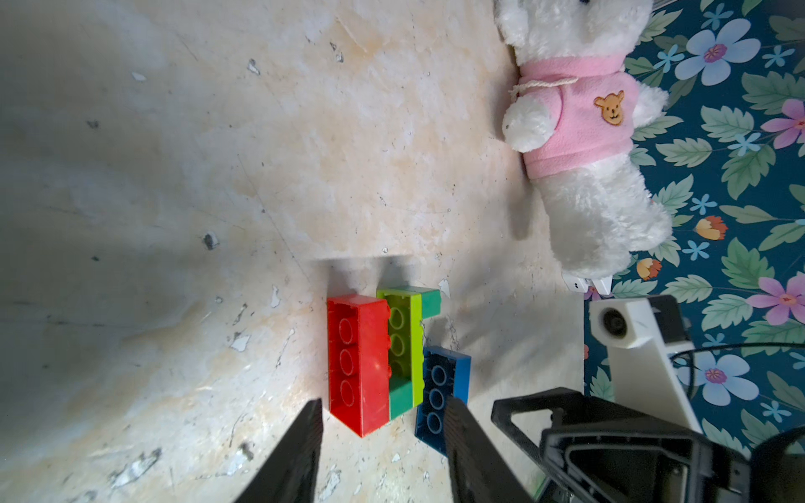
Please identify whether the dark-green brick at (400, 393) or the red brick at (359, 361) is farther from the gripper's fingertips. The dark-green brick.
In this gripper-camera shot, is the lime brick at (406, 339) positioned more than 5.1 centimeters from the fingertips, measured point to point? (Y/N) Y.
